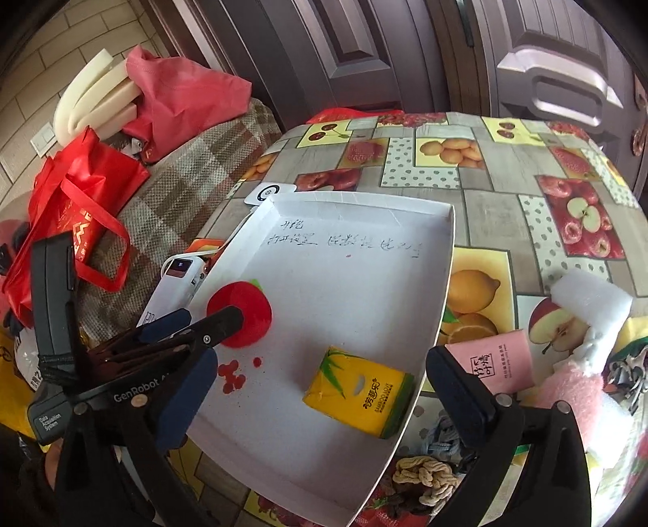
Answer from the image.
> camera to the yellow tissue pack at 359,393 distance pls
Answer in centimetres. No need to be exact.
16 centimetres.
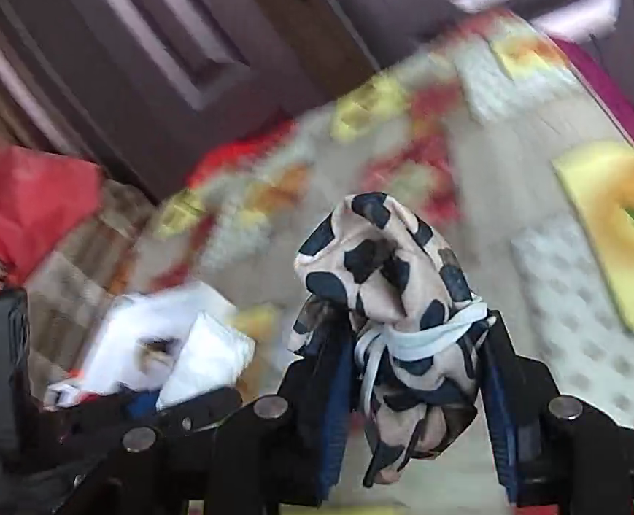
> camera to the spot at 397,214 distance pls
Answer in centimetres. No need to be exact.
11 centimetres.
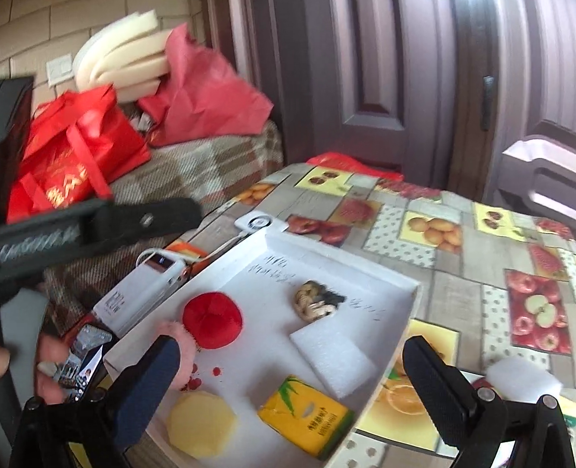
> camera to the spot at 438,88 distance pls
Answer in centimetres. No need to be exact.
60 centimetres.
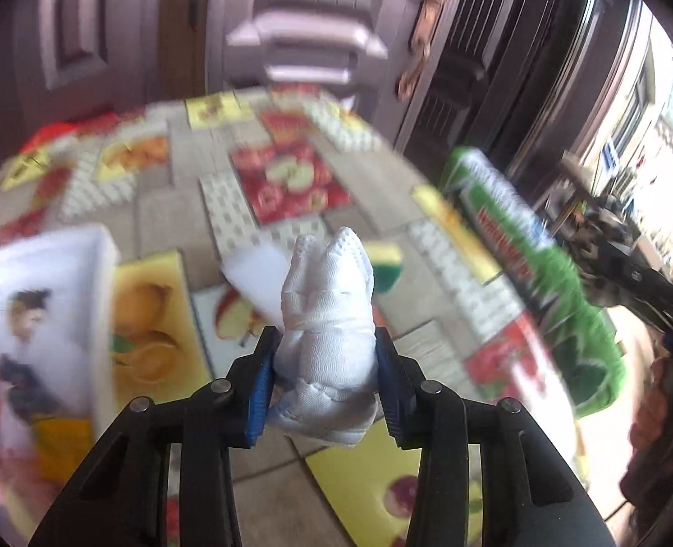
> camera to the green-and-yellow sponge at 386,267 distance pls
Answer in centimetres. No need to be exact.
24 centimetres.
